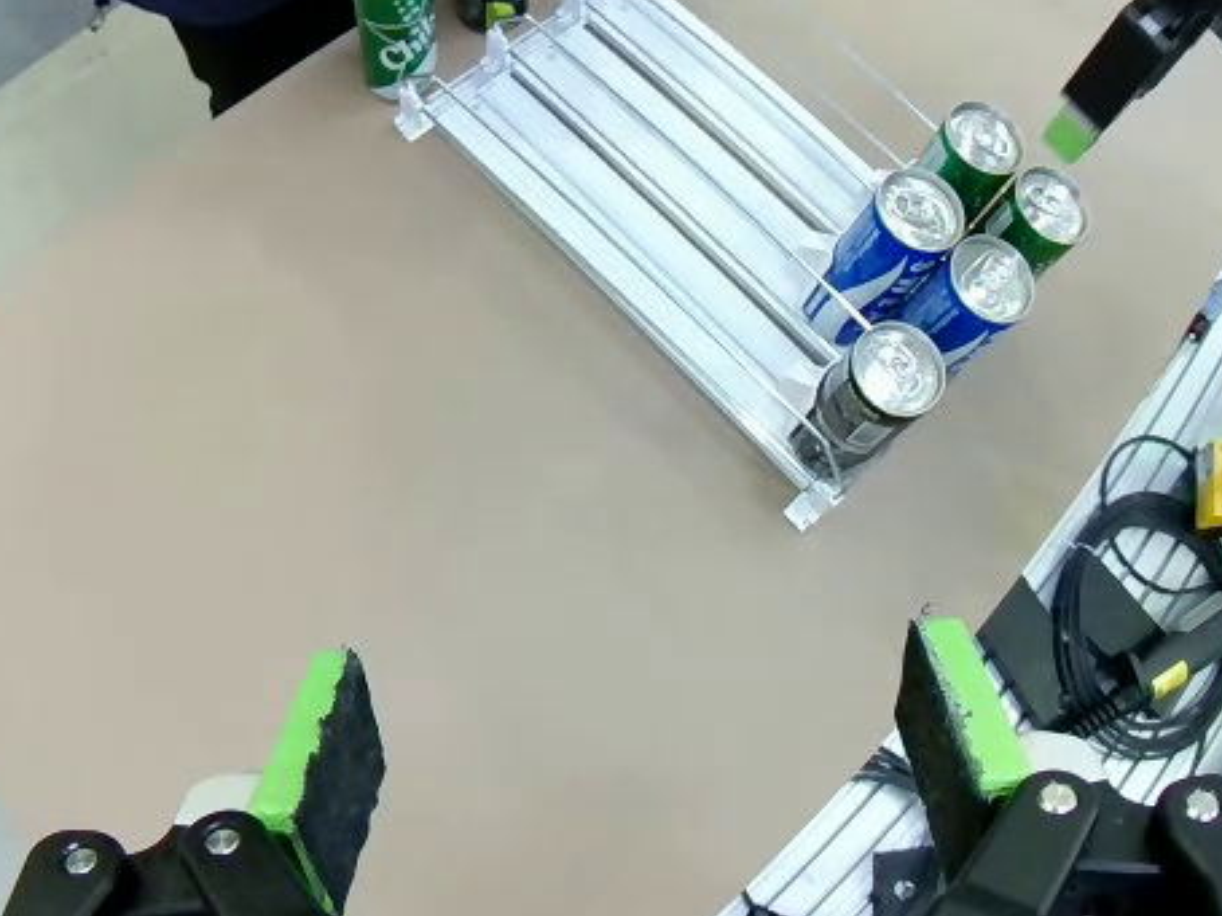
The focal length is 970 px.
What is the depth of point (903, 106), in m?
0.697
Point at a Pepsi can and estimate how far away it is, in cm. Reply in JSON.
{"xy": [906, 229], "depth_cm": 49.1}
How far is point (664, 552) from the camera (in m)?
0.566
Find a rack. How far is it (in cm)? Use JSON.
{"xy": [691, 138], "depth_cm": 66.0}
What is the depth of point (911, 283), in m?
0.523
